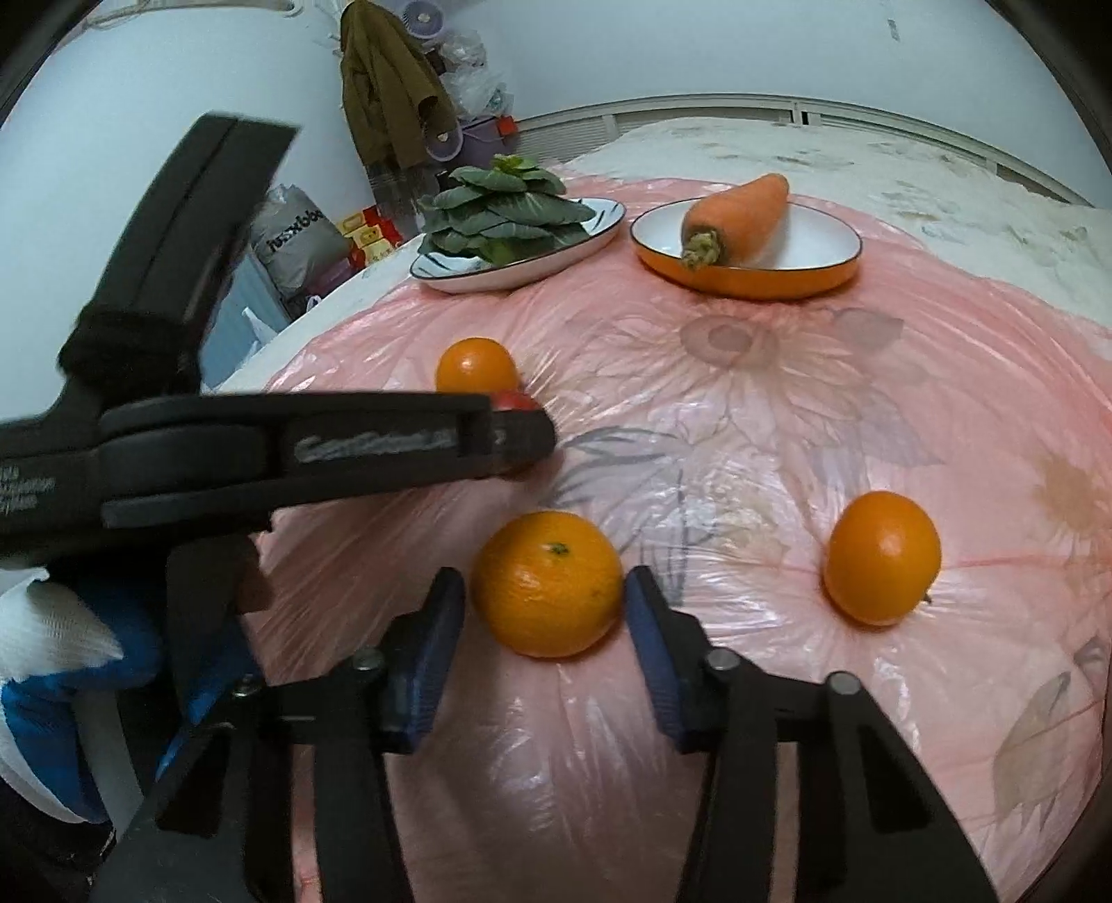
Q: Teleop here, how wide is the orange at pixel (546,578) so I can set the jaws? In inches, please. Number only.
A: 1.6
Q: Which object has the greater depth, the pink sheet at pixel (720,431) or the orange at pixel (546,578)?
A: pink sheet
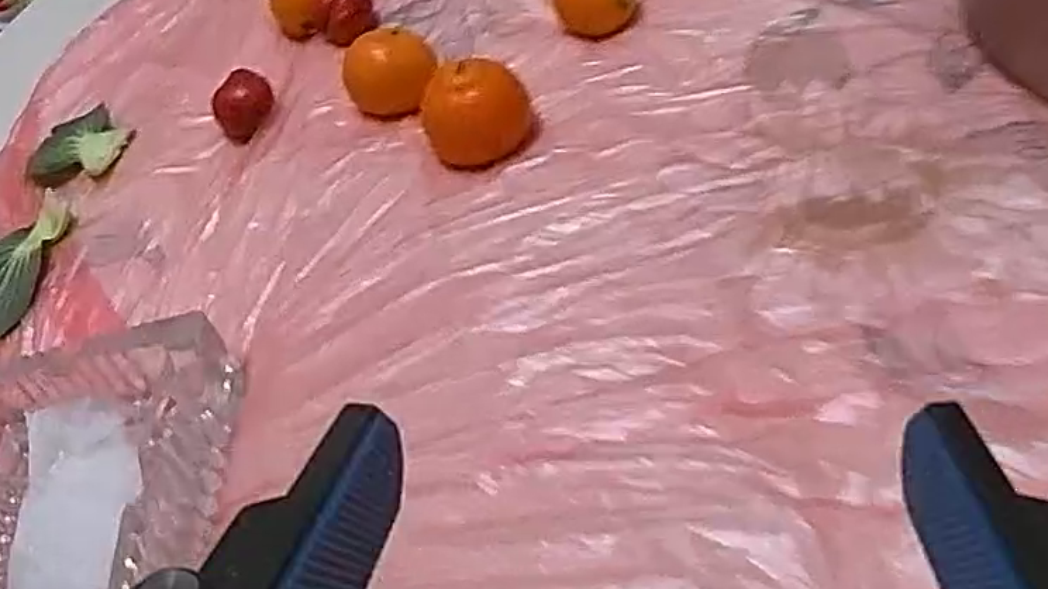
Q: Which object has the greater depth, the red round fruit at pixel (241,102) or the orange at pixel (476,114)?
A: red round fruit
